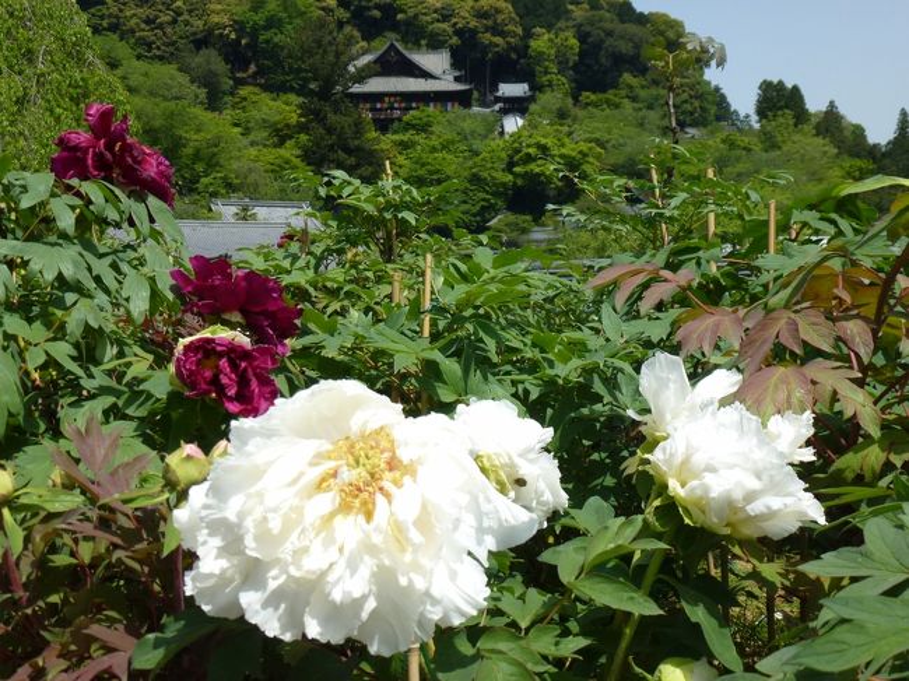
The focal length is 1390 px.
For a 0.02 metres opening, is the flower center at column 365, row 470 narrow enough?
no
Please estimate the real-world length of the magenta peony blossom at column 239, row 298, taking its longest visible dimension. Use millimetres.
135 millimetres
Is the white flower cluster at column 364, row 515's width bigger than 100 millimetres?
yes
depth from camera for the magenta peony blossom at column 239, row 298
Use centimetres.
135.3 centimetres
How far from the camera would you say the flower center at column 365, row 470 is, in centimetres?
94.7 centimetres
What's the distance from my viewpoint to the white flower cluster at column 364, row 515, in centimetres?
93.8 centimetres
